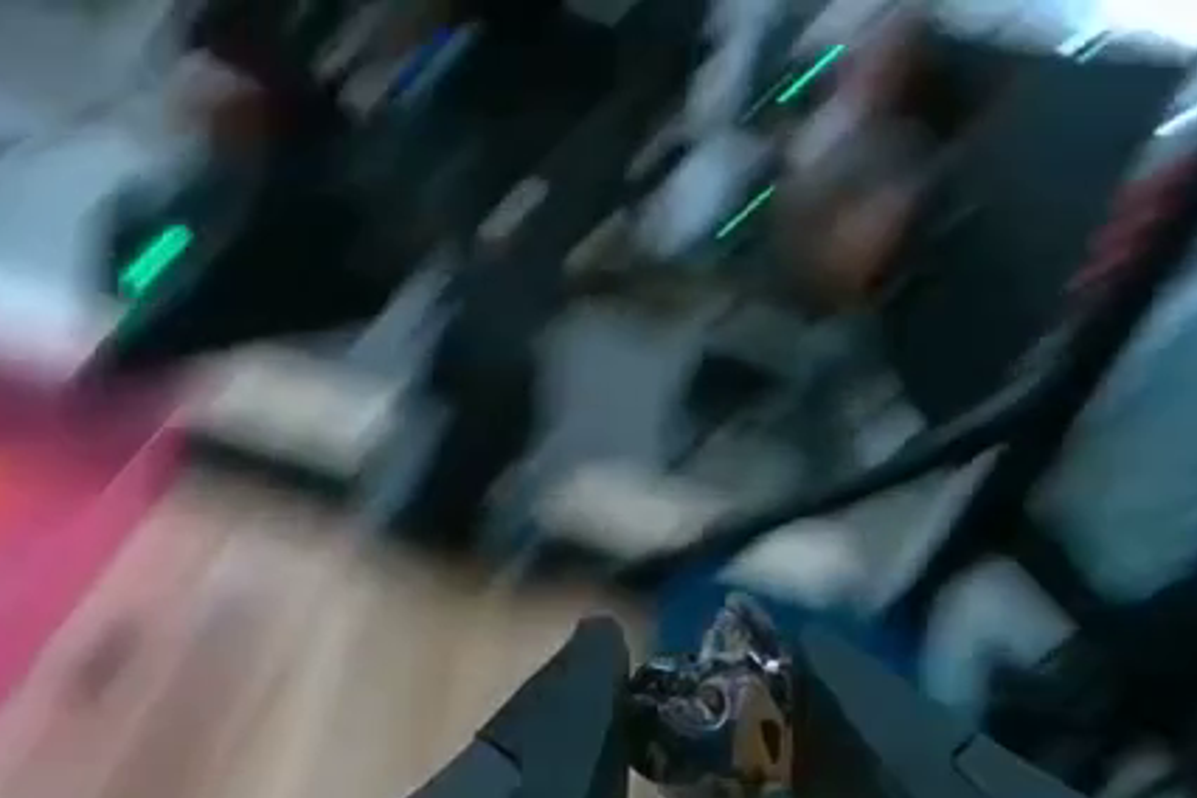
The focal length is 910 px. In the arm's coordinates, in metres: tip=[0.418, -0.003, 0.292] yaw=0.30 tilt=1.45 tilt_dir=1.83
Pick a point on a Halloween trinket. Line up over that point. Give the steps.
Halloween trinket: pixel (709, 737)
Where the gripper would land: below the image
Offset right in the image: about -0.002 m
Offset up in the image: about -0.017 m, ignoring height (the point only appears above the landing spot because of the viewpoint)
Image right, in the arm's axes = (cos(yaw), sin(yaw)) = (cos(0.30), sin(0.30)) = (0.955, 0.296)
Image up, in the arm's axes = (-sin(yaw), cos(yaw)) = (-0.296, 0.955)
Move = offset right * image right + offset up * image up = -0.002 * (0.955, 0.296) + (-0.017) * (-0.296, 0.955) = (0.003, -0.017) m
Goal = tip + move = (0.418, -0.003) + (0.003, -0.017) = (0.421, -0.020) m
Distance to move = sqrt(0.003^2 + (-0.017)^2) = 0.017 m
Lined up before the move (within 0.02 m)? 0.017 < 0.02, so yes
